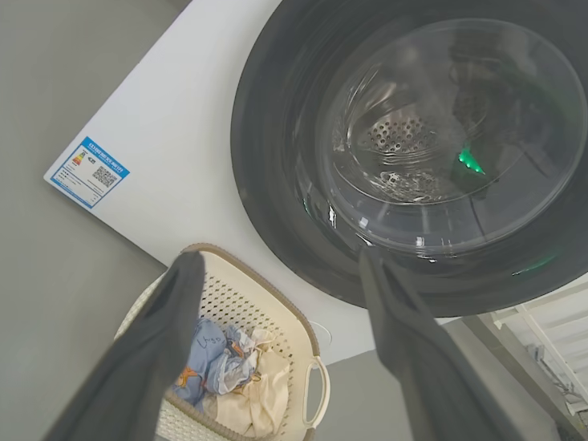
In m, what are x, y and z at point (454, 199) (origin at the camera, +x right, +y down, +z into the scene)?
(0.217, -0.029, 0.538)

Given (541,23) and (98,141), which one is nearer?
(541,23)

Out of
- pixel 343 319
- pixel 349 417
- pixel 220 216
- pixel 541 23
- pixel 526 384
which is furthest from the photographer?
pixel 526 384

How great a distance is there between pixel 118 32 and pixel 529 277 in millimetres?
882

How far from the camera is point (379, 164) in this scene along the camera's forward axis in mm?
517

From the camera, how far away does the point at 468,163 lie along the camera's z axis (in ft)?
1.64

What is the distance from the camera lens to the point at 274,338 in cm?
64.8

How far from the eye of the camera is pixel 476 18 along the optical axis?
36.7 cm

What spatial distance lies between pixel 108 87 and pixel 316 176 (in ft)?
1.60

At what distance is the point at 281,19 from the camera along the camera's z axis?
360mm

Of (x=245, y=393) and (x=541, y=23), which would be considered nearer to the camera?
(x=541, y=23)

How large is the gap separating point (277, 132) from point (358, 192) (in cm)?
17.2

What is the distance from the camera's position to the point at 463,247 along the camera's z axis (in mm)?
536

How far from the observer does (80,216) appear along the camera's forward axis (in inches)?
22.51

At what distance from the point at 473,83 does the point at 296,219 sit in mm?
256

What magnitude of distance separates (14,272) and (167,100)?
276 mm

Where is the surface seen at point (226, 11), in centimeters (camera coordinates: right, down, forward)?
(-6.7, -20.7, 37.6)

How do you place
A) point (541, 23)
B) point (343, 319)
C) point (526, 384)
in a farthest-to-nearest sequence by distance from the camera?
point (526, 384) → point (343, 319) → point (541, 23)

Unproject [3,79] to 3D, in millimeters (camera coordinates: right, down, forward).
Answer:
(-433, -209, 562)

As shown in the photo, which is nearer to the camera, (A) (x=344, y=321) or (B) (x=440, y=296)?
(B) (x=440, y=296)

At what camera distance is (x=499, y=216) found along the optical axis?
0.52m

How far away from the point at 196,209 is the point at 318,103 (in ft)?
0.75

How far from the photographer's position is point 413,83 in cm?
43.5
